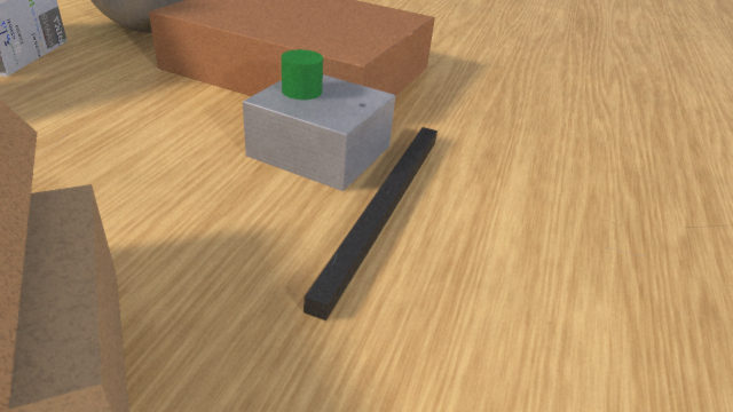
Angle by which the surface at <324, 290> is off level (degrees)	0
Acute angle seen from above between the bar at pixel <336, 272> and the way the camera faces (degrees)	18
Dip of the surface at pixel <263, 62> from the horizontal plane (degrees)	90
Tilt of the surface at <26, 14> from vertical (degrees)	0
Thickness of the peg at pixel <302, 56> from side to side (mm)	24
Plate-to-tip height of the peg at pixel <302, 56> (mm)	21
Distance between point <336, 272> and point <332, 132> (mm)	84
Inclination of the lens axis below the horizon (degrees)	36
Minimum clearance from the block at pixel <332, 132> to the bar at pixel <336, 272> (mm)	15
